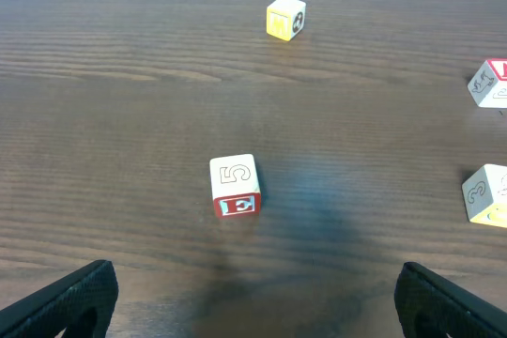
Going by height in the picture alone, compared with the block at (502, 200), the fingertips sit lower.
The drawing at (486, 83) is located 28.9 centimeters from the end effector's fingertips.
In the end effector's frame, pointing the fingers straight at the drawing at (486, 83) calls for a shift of 20.5 centimeters right and 2.4 centimeters up.
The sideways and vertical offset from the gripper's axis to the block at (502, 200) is 15.7 centimeters right and 2.9 centimeters down.
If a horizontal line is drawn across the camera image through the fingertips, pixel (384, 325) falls below it.
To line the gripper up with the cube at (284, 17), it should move 3.1 centimeters right and 7.5 centimeters up.
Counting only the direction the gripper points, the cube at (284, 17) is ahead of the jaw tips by 27.7 centimeters.
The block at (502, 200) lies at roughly 19.0 centimeters from the camera.
